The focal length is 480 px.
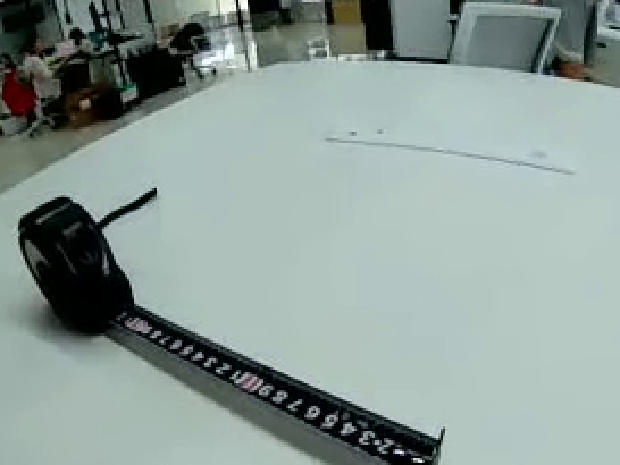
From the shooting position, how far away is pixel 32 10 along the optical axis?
16.822 ft

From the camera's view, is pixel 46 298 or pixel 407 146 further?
pixel 407 146

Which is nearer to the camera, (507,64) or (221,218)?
(221,218)

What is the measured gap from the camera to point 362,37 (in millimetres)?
5827

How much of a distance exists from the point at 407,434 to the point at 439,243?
18.7 cm

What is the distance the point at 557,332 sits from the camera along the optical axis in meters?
0.26

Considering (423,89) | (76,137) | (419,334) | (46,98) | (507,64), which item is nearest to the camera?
(419,334)

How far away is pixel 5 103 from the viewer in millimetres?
4471

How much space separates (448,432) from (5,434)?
0.822 feet

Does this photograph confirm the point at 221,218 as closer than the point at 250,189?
Yes

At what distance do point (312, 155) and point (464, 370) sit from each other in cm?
35.7

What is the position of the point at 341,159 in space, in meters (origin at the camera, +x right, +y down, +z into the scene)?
(0.035, -0.081, 0.527)

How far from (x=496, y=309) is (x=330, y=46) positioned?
5.84 m

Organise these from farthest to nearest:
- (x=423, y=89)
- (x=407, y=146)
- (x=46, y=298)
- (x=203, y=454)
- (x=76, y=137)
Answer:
(x=76, y=137) → (x=423, y=89) → (x=407, y=146) → (x=46, y=298) → (x=203, y=454)

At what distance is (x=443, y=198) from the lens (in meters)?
0.42

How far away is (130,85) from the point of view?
4.51 m

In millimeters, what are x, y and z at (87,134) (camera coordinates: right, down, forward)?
(-1957, -940, 3931)

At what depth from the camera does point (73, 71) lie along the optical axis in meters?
4.46

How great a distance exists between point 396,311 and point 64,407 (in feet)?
0.69

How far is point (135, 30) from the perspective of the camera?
16.841 feet

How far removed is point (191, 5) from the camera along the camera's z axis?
5.53 meters

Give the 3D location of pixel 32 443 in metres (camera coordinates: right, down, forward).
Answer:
(-0.157, 0.115, 0.219)

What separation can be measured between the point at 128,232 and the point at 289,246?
16.8cm
